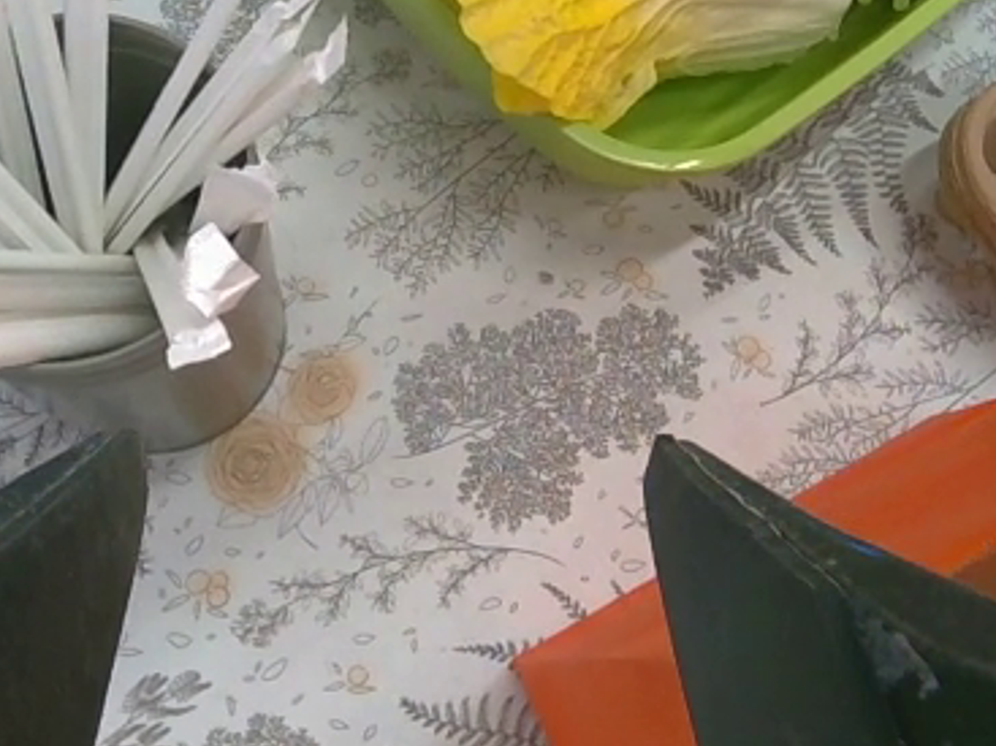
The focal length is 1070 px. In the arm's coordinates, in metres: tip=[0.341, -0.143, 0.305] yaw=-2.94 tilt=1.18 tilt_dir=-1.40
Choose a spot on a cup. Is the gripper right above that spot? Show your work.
Cup: at (120, 389)
Where the gripper would land: (346, 591)
Offset right in the image ~ -0.070 m
Offset up in the image ~ 0.049 m
Image right, in the arm's axes = (cos(yaw), sin(yaw)) = (cos(-2.94), sin(-2.94)) = (-0.980, -0.200)
Image up, in the arm's axes = (-sin(yaw), cos(yaw)) = (0.200, -0.980)
Move = offset right * image right + offset up * image up = -0.070 * (-0.980, -0.200) + 0.049 * (0.200, -0.980) = (0.078, -0.034) m
Target = tip + move = (0.341, -0.143) + (0.078, -0.034) = (0.419, -0.177) m
Distance to move = sqrt(0.078**2 + (-0.034)**2) = 0.085 m
Lined up (within 0.02 m)? 0.085 >= 0.02, so no
